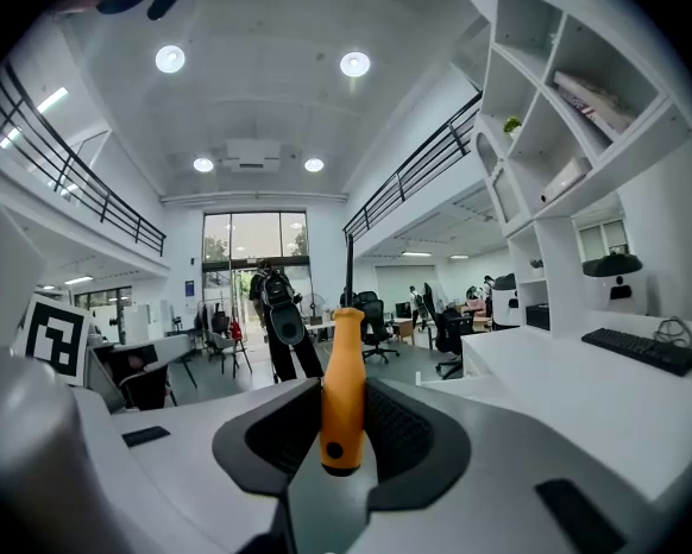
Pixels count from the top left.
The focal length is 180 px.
(1) Has the orange handle at [341, 385] got more than 0.2 metres of space between it and the camera?
A: Yes
B: No
Solution: B: No
(2) What depth would a depth sensor at the camera report for point [452, 314]?
A: 0.4 metres
B: 1.8 metres
C: 0.9 metres
D: 0.2 metres
Solution: B: 1.8 metres
(3) how far between point [446, 208] and the orange handle at [341, 385]
A: 2.5 metres
B: 3.6 metres
C: 5.1 metres
D: 7.4 metres
Solution: B: 3.6 metres
